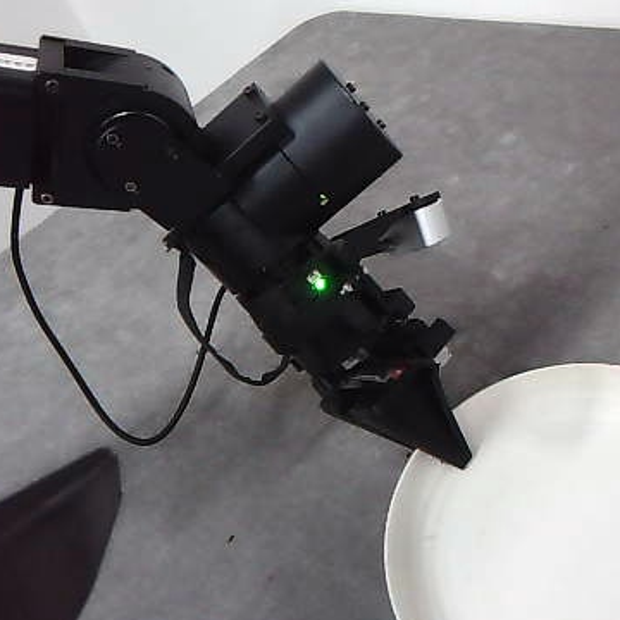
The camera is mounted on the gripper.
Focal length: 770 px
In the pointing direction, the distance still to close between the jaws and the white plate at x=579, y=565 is 8.8 in.
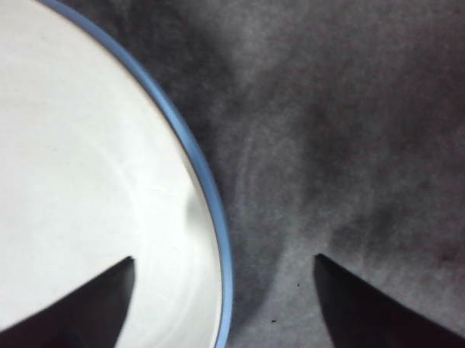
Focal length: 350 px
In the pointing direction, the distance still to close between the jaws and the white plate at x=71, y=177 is 1.5 in.
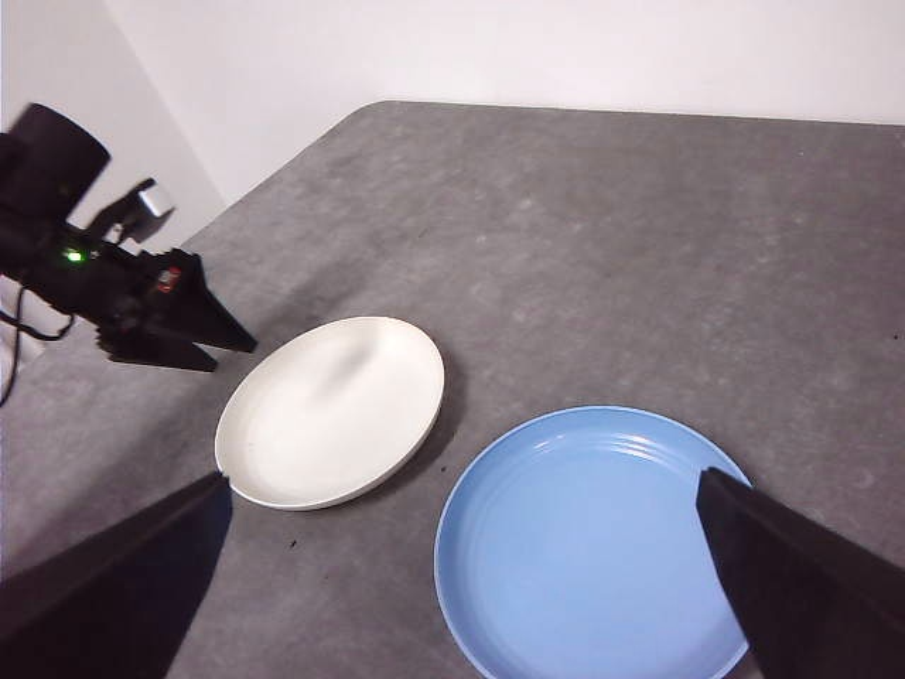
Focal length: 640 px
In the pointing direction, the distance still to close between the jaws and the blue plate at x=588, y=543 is 8.9 in.
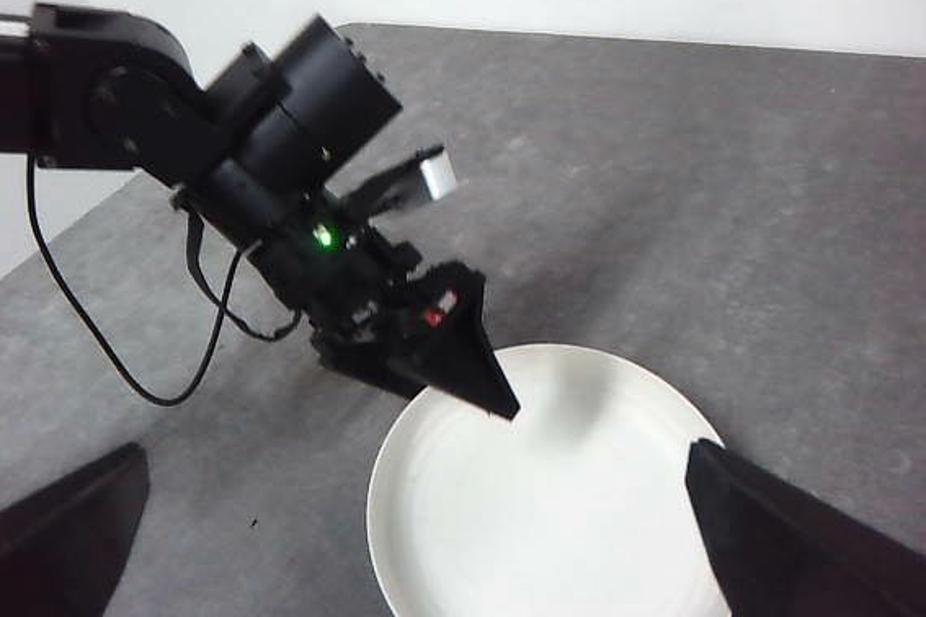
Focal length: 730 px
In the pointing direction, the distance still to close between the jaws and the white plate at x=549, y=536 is 9.2 in.
